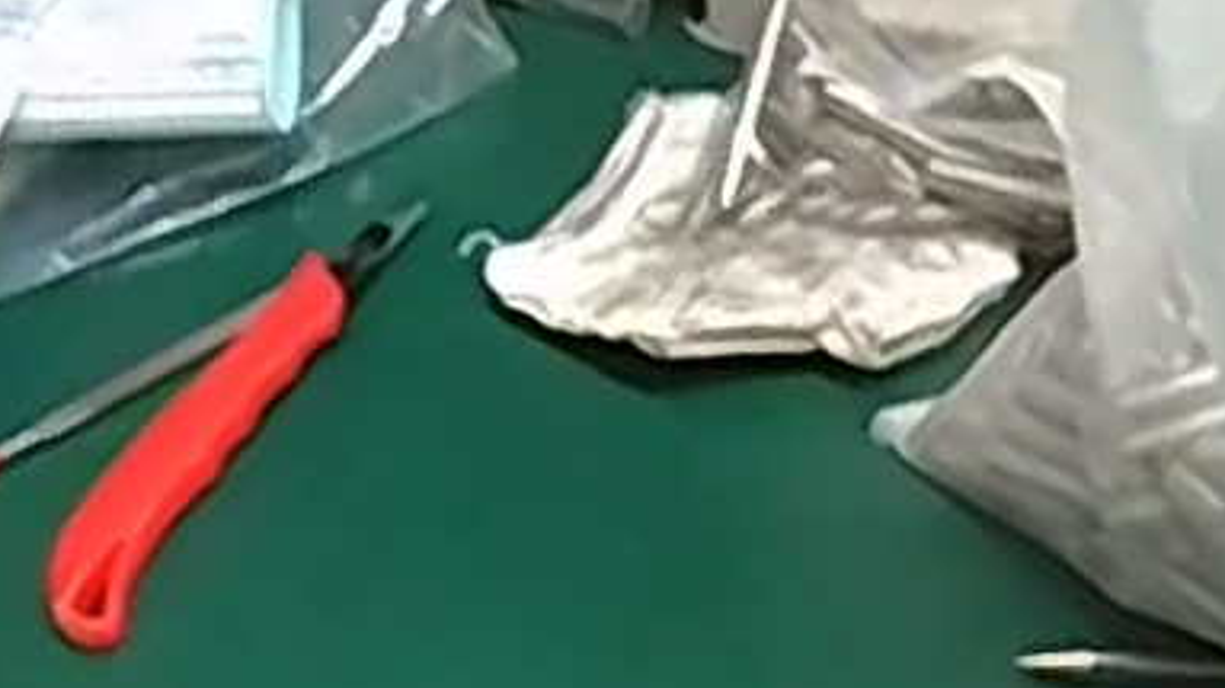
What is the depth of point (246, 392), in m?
0.56
